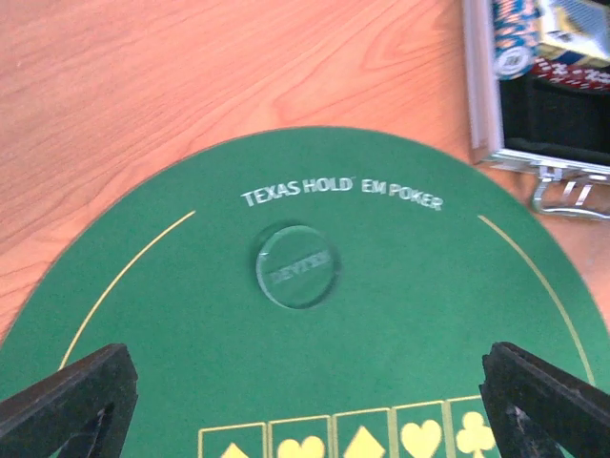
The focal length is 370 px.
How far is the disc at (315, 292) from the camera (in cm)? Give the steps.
True span ~ 43.5 cm
Edges: (35, 292), (587, 292)
Span in pixels = 587 - 35 = 552 px
Distance from the camera = focal length * true span / span in pixels = 370 * 43.5 / 552 = 29.2 cm
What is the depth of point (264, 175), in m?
0.28
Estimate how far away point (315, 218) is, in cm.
28.5
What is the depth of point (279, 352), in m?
0.26
